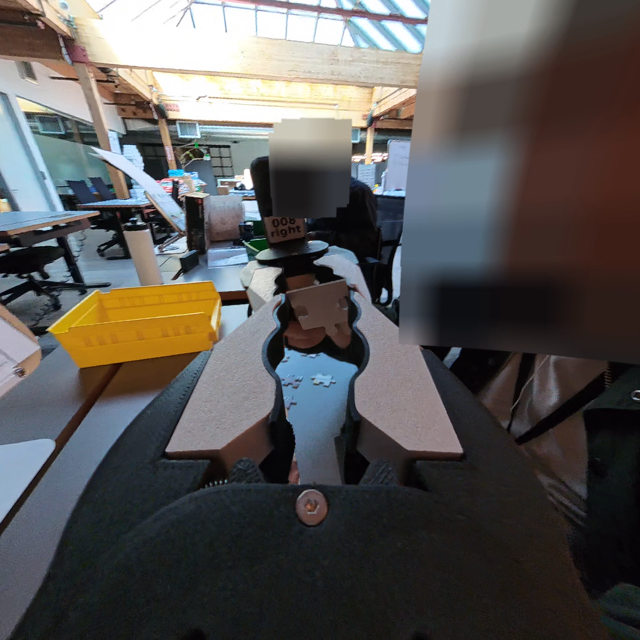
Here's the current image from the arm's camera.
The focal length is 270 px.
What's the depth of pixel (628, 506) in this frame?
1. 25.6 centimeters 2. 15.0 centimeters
1
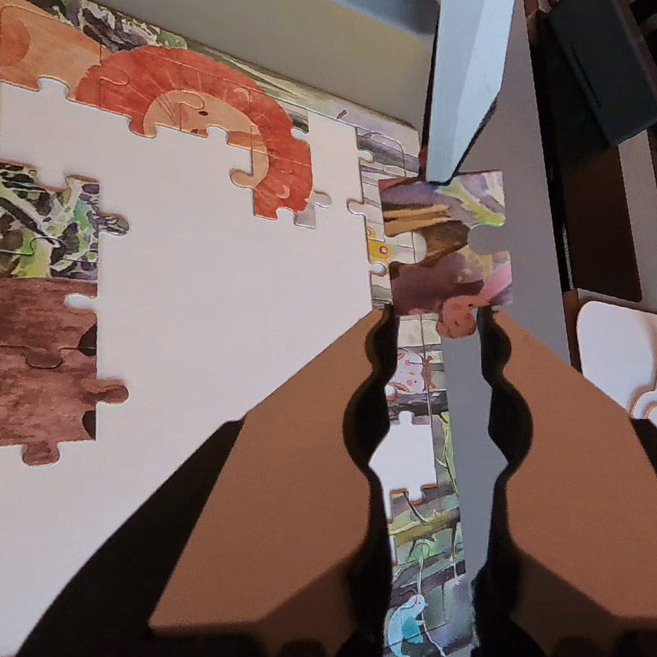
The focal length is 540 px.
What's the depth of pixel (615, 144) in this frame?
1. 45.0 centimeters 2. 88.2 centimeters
1
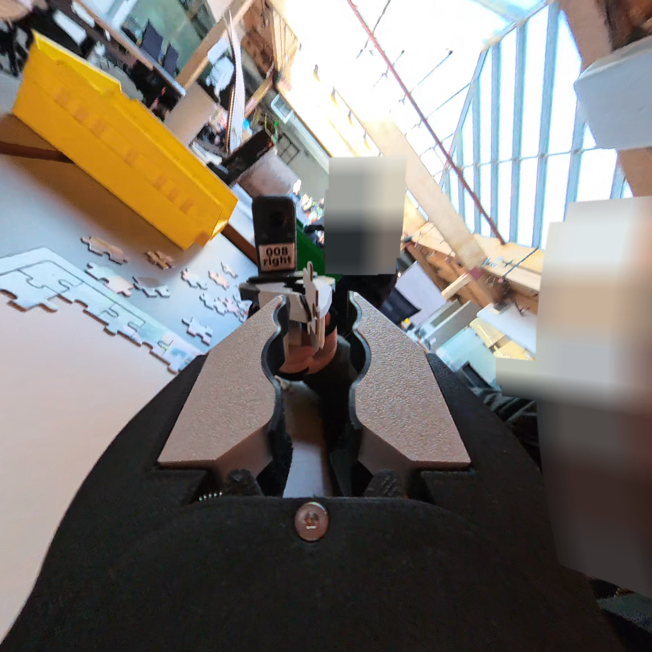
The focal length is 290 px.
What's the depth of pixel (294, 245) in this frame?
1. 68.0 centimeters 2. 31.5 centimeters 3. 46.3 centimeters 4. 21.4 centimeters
2
